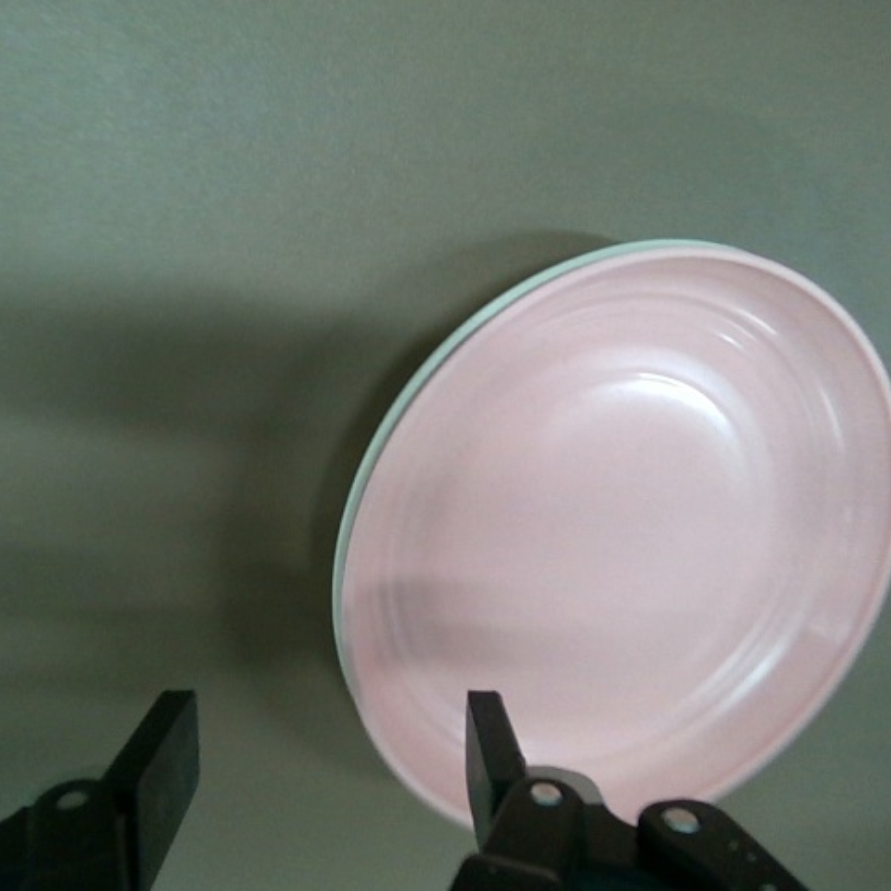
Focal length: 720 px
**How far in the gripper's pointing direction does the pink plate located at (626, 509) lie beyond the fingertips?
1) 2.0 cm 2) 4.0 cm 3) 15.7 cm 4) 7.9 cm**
4

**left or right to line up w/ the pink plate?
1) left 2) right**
2

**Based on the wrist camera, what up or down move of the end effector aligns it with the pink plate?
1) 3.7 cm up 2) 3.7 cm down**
1

